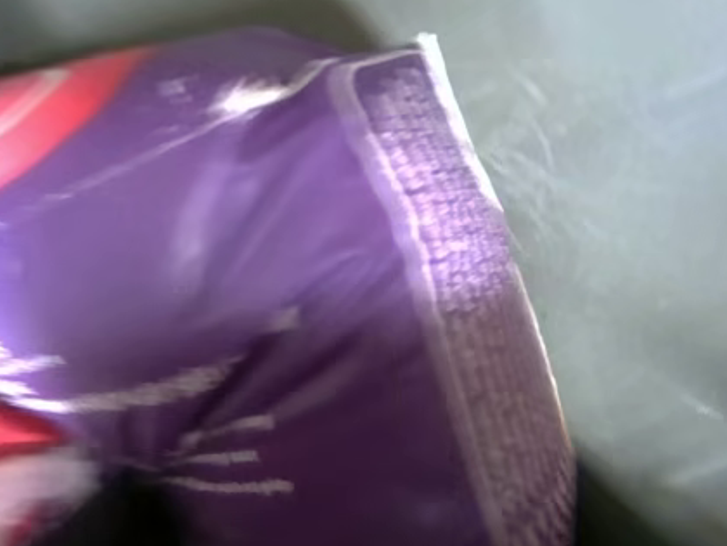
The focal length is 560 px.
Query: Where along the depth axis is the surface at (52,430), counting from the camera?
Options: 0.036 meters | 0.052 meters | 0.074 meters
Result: 0.074 meters
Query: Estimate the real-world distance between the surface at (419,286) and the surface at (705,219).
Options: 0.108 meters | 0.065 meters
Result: 0.108 meters
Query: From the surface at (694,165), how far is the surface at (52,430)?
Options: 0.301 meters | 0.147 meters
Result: 0.147 meters
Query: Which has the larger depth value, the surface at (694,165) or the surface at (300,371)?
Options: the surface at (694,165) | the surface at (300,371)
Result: the surface at (694,165)
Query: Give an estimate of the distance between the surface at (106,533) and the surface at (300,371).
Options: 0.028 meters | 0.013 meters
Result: 0.028 meters
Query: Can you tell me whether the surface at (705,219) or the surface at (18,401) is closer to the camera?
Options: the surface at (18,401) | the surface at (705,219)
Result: the surface at (18,401)
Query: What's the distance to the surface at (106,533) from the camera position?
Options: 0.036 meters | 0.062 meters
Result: 0.062 meters
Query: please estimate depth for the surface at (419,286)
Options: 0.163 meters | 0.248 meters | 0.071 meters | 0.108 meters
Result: 0.071 meters
